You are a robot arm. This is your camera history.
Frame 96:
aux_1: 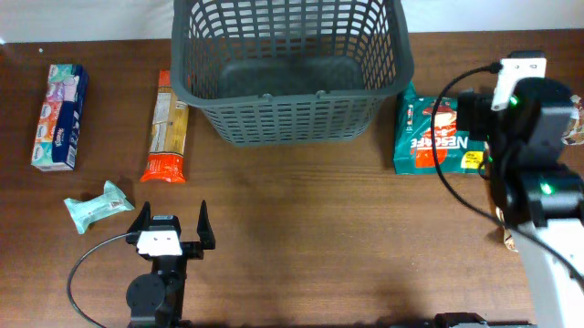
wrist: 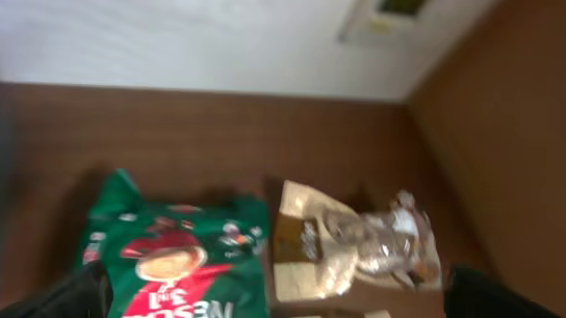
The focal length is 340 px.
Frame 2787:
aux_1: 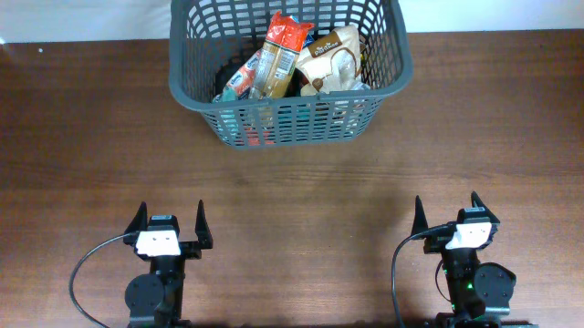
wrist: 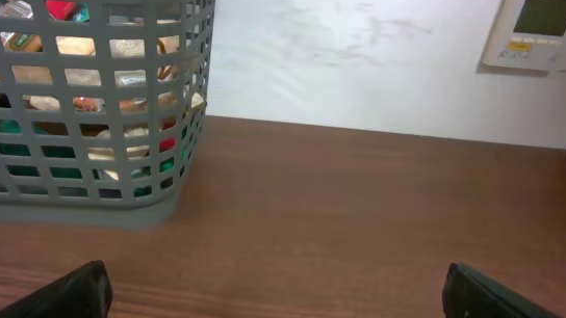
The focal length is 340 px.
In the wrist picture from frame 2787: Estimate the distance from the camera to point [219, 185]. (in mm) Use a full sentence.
The distance from the camera to point [219, 185] is 434 millimeters.
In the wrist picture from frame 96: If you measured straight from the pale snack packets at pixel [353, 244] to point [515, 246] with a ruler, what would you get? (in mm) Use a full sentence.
A straight line from the pale snack packets at pixel [353, 244] to point [515, 246] would be 286 millimeters long.
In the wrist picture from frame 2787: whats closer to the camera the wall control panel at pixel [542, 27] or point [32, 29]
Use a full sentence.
Of the wall control panel at pixel [542, 27] and point [32, 29], the one in front from the camera's view is point [32, 29].
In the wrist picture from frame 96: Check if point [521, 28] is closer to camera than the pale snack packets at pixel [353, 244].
No
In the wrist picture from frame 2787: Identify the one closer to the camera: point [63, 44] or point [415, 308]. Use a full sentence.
Of the two, point [63, 44] and point [415, 308], the one nearest the camera is point [63, 44].
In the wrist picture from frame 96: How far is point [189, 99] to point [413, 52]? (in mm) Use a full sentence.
As the crow flies, point [189, 99] to point [413, 52] is 401 millimeters.
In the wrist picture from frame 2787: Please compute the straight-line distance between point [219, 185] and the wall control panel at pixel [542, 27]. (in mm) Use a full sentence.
distance from point [219, 185] to the wall control panel at pixel [542, 27] is roughly 547 millimeters
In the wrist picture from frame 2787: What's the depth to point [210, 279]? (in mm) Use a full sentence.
The scene depth at point [210, 279] is 305 millimeters.
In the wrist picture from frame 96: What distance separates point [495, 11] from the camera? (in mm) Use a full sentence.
The z-distance from the camera to point [495, 11] is 550 millimeters.
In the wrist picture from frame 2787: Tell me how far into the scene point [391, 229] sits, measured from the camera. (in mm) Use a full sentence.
The distance from the camera to point [391, 229] is 391 millimeters.
